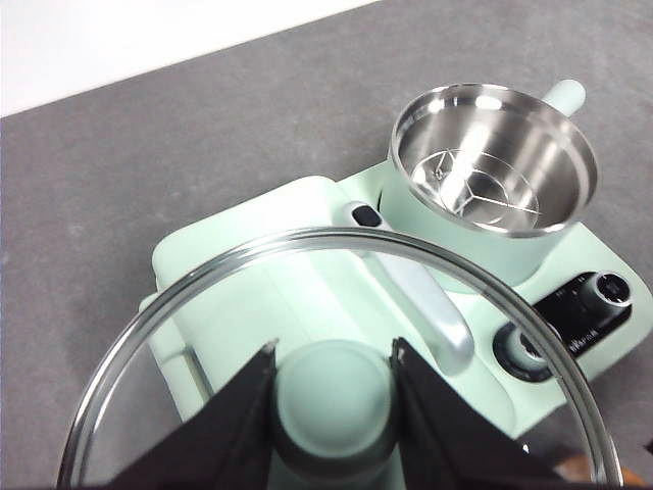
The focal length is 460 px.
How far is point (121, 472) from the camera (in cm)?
8.0
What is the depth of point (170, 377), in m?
0.315
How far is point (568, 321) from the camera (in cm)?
36.8
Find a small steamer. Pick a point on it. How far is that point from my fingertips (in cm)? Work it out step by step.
Where the fingertips would meet: at (337, 356), depth ≈ 12.3 cm
Small steamer: at (493, 164), depth ≈ 40.4 cm
Forward = object depth − fingertip depth = 40.4 − 12.3 = 28.1 cm
Right of the fingertips ≈ 13.7 cm
Down from the fingertips ≈ -10.0 cm
Distance = √(forward² + right² + down²) = √(28.1² + 13.7² + (-10.0)²) = 32.8 cm
